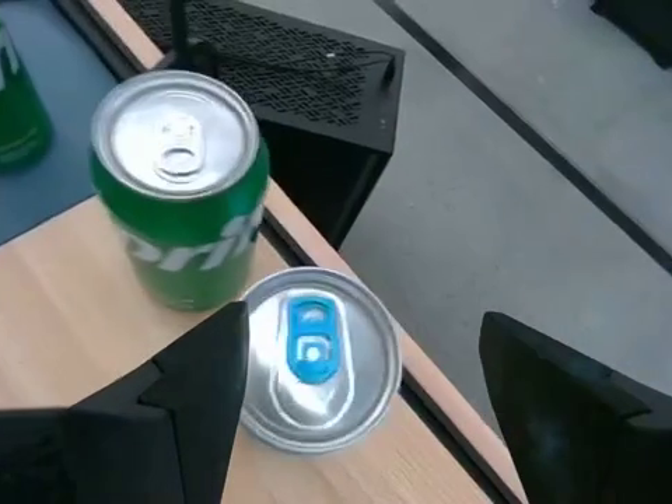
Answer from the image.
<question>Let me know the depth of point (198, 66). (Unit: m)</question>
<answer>0.337 m.</answer>
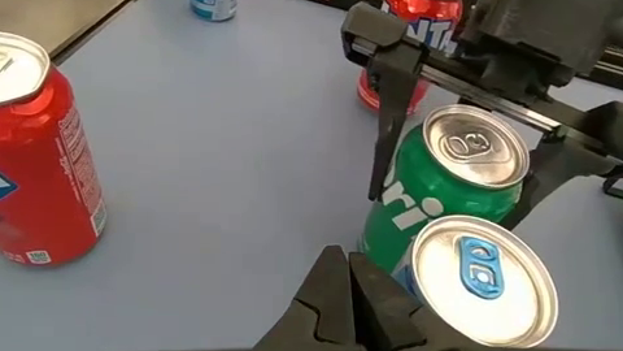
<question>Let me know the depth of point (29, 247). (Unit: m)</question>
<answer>0.231 m.</answer>
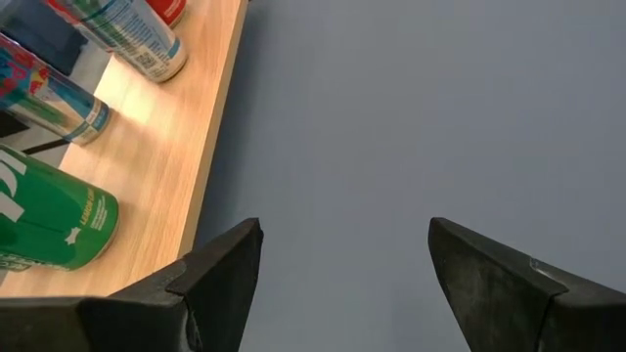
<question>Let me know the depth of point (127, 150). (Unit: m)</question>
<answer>0.291 m.</answer>
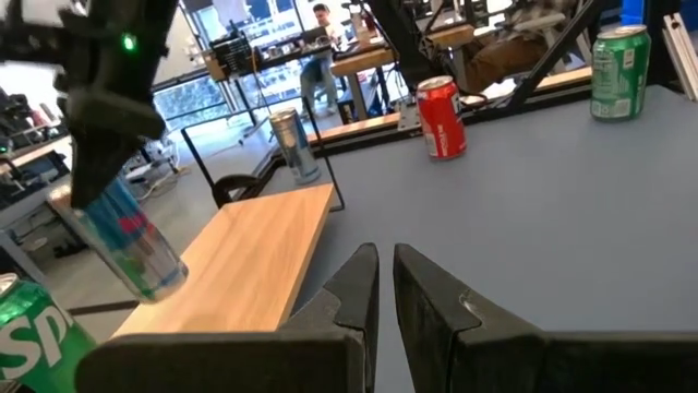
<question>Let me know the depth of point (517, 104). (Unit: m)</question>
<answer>0.652 m.</answer>
